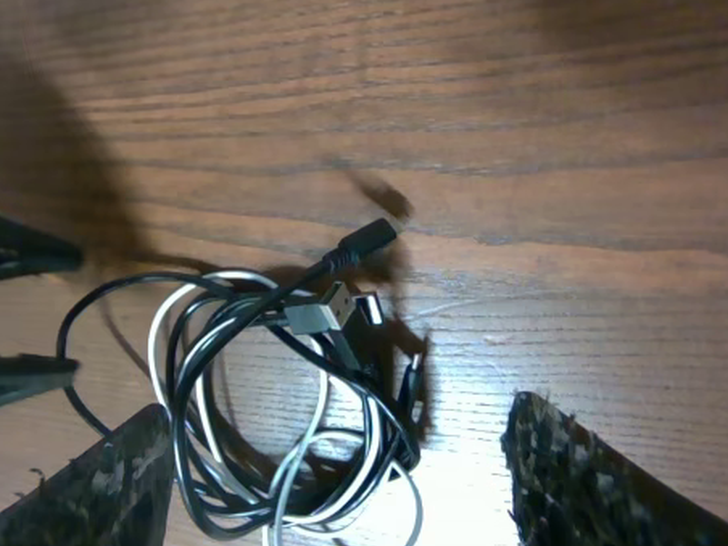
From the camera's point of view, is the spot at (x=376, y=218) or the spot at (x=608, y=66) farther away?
It's the spot at (x=376, y=218).
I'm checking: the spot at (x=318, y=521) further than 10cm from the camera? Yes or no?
yes
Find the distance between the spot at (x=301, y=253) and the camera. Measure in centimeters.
Looks like 22.8cm.
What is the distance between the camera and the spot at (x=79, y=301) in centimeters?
Looks like 25.8cm.
